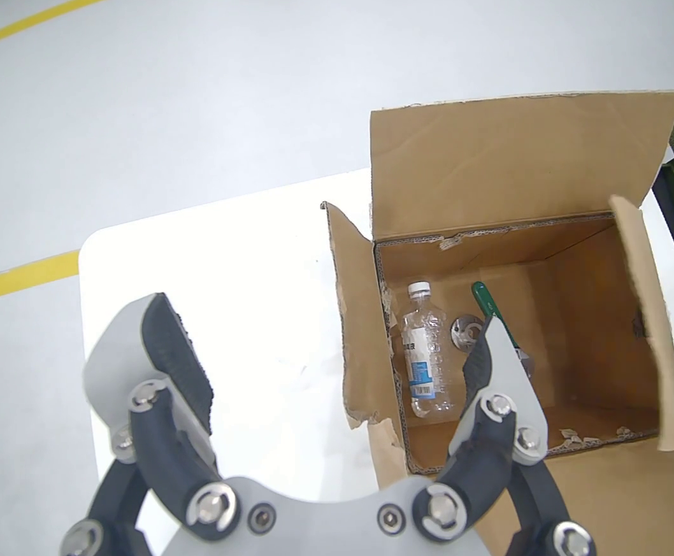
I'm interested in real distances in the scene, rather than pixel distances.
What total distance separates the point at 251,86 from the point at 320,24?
0.447 metres

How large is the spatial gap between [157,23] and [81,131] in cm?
63.9

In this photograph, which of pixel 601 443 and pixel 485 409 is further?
pixel 601 443

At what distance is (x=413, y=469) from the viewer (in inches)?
10.69

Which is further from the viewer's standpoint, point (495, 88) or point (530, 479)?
point (495, 88)

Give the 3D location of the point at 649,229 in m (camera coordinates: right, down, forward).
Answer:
(0.536, -0.085, 0.504)

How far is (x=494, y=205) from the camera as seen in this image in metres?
0.319

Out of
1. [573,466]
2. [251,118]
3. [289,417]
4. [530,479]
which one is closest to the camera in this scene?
[530,479]

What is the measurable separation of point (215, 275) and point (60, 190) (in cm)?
124.6

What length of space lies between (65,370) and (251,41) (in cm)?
156.8

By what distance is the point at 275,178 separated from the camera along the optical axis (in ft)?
4.035

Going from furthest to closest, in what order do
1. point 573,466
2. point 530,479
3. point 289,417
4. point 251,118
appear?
point 251,118, point 289,417, point 573,466, point 530,479

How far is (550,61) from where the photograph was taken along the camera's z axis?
1379mm

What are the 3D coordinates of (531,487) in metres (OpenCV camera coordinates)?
(0.049, 0.052, 0.070)

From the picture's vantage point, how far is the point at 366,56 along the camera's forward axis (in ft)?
4.518

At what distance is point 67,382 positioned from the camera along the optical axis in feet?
3.335

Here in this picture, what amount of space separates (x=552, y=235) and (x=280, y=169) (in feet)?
3.491

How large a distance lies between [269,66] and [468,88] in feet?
2.832

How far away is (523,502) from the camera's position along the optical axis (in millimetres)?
71

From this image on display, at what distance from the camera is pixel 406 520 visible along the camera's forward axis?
52 millimetres

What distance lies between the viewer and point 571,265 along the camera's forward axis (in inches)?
16.97

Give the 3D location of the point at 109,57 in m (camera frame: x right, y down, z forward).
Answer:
(-1.049, -1.027, 1.375)

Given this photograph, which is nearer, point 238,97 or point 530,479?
point 530,479
